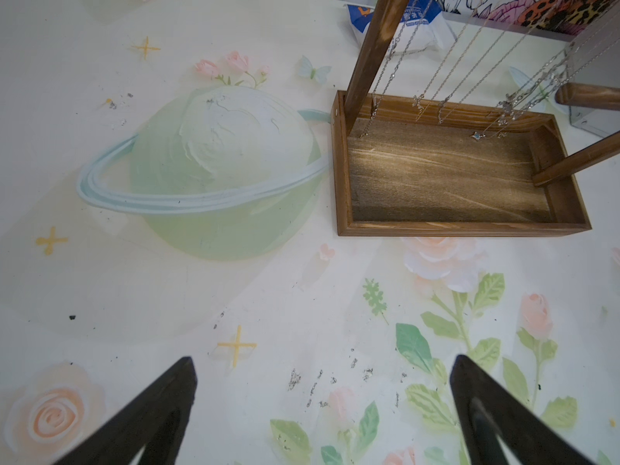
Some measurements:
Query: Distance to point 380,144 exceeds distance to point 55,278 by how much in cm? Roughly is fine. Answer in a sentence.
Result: It's 8 centimeters farther away.
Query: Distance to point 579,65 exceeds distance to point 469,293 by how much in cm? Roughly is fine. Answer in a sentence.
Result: It's 10 centimeters farther away.
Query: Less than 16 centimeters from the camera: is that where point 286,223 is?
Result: no
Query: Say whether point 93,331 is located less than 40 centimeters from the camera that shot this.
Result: yes
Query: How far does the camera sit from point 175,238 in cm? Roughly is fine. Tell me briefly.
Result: Somewhere near 26 centimeters.
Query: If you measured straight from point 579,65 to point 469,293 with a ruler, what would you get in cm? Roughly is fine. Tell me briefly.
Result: Best guess: 42 centimeters.
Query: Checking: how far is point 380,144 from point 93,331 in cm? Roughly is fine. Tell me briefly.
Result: roughly 33 centimeters
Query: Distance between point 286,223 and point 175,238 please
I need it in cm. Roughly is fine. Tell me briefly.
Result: 11 centimeters
